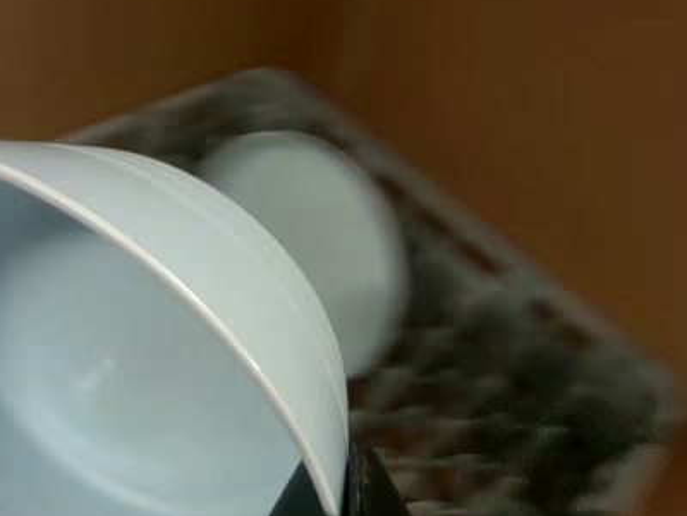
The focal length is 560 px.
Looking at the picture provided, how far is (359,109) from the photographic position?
61.4 centimetres

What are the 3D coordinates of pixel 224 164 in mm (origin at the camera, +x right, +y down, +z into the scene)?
(-109, -85, 510)

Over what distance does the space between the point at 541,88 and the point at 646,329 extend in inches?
8.95

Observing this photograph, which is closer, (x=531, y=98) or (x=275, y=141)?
(x=531, y=98)

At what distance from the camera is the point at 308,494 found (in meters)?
0.072

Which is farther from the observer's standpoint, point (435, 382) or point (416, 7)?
point (416, 7)

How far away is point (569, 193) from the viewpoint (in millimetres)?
498

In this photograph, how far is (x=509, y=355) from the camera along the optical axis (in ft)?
1.487

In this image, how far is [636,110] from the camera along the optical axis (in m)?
0.434

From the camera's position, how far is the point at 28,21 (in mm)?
371

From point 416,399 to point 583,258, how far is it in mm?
215

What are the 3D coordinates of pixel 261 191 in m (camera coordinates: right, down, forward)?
(-0.073, -0.059, 0.502)

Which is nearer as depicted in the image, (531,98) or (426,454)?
(426,454)

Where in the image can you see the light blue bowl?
(54, 356)

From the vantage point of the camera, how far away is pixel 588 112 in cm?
46.0

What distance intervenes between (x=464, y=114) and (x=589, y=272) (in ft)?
0.617

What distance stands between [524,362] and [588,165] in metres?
0.176

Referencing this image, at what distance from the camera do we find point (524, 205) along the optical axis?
0.528 m
